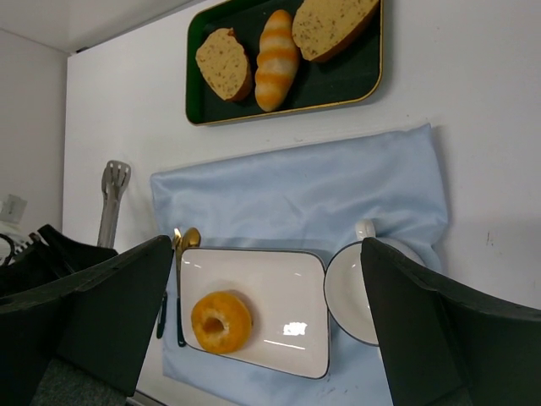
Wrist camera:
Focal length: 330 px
Q: Work out how far the spot at pixel [204, 73] is from the camera's viewpoint. Answer in cm. Round it.
A: 50
Q: How much extra distance from the camera does the spot at pixel [104, 239] have compared with the spot at pixel [319, 330] in cm? Round it.
A: 18
Q: Can you estimate how far the spot at pixel [204, 73] is from the spot at pixel [71, 365] in cm? Round it.
A: 49
